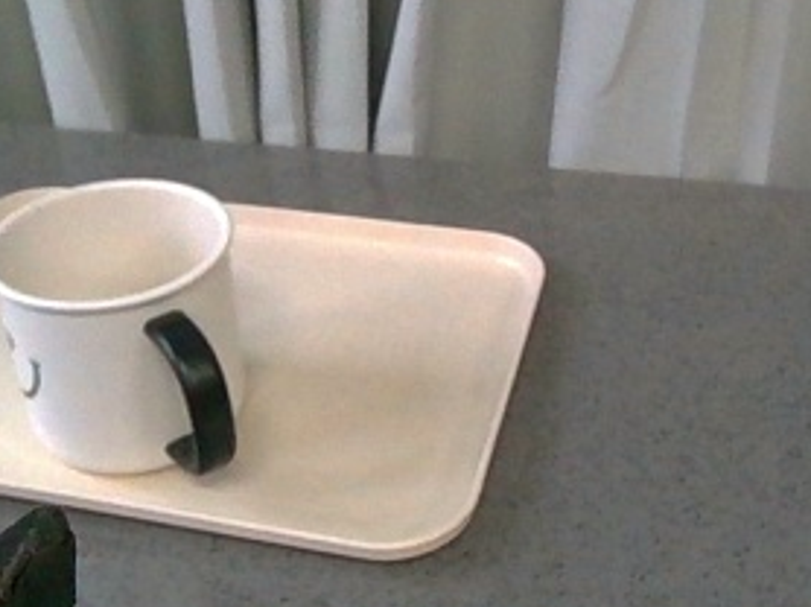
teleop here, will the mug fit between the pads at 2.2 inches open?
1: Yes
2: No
2: No
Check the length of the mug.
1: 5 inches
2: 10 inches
1: 5 inches
